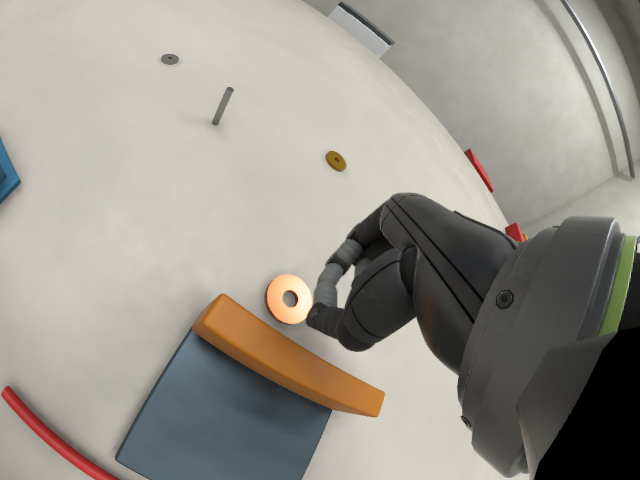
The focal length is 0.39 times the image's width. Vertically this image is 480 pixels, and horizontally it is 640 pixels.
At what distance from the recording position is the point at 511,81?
189.4 centimetres

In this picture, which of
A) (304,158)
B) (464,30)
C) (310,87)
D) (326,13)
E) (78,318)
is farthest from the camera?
(326,13)

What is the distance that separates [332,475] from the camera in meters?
0.16

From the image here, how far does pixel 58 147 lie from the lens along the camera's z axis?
12.3 cm

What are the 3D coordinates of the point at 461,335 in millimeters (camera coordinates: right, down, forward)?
(33, 22, 49)

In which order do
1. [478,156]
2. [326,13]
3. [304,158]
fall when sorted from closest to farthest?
[304,158]
[326,13]
[478,156]

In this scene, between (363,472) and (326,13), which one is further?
(326,13)

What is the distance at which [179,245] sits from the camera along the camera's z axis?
0.17 m

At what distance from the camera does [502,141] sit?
8.063ft

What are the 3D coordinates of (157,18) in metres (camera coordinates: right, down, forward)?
(-0.291, -0.397, 0.246)

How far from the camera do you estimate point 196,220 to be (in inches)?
7.54

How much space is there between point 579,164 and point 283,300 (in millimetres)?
4236

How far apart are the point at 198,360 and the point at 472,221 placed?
6.97 inches

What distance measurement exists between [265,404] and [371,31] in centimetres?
242.4

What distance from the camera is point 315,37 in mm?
582

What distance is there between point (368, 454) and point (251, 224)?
0.870 ft

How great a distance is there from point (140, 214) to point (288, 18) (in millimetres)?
783

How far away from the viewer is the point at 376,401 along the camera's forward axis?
14.9 cm

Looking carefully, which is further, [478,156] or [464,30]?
[478,156]

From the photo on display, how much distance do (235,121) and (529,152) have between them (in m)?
3.73

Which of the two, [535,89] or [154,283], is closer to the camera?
[154,283]

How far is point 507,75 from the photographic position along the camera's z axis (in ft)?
6.14

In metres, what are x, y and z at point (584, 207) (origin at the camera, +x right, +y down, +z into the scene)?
(3.823, -0.470, 2.089)
